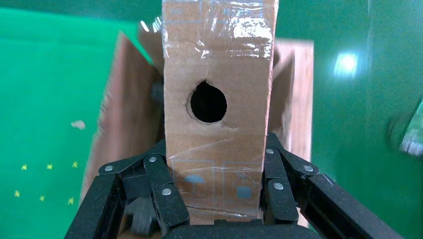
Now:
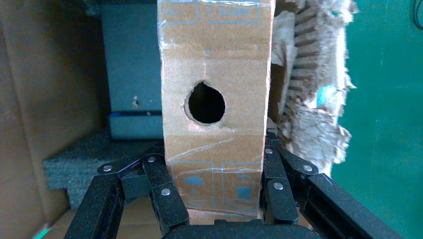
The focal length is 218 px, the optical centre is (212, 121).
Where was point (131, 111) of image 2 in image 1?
hidden
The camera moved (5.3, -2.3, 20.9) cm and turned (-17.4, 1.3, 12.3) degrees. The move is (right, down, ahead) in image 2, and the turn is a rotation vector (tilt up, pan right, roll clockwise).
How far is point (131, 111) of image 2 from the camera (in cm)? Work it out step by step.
Same point in image 1: hidden, so can't triangulate
Depth by eye ≈ 31.7 cm
